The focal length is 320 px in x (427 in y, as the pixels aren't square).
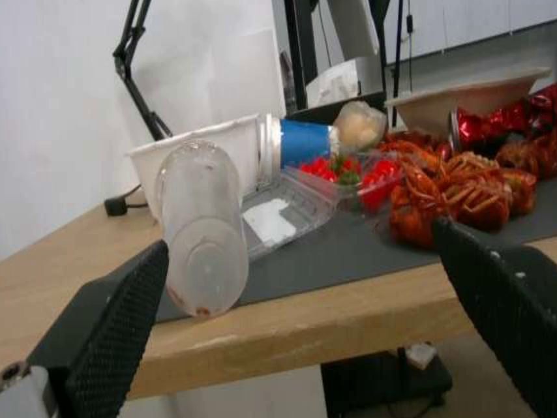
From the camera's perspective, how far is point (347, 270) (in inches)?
9.46

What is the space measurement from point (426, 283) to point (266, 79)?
25.08 inches

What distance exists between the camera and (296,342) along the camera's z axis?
0.651 feet

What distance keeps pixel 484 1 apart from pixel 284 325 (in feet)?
9.91

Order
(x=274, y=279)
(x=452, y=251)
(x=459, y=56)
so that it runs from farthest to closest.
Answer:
(x=459, y=56), (x=274, y=279), (x=452, y=251)

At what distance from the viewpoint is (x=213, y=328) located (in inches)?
8.44

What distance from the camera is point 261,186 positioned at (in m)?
0.51

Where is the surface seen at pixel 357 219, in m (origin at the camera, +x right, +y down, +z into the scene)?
(0.080, 0.008, 0.322)

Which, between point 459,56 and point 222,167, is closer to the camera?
point 222,167

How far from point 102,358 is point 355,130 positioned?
48.3cm

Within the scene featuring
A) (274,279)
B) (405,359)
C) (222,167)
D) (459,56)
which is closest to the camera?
(274,279)

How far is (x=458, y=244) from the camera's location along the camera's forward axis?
10.5 cm

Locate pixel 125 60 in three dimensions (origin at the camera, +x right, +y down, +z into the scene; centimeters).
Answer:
(-34.8, -25.3, 71.5)

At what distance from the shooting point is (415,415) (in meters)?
1.07

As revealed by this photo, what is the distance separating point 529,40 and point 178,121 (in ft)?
10.94

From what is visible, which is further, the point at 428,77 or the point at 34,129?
the point at 428,77

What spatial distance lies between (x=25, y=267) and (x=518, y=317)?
0.57 metres

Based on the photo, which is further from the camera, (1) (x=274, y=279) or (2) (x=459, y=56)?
(2) (x=459, y=56)

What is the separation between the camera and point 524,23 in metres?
2.49

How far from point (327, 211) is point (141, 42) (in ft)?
2.29

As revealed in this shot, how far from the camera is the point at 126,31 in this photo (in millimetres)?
666

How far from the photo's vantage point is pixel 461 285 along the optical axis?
0.10 metres

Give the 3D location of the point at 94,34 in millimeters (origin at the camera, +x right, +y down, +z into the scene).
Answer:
(-465, -332, 789)
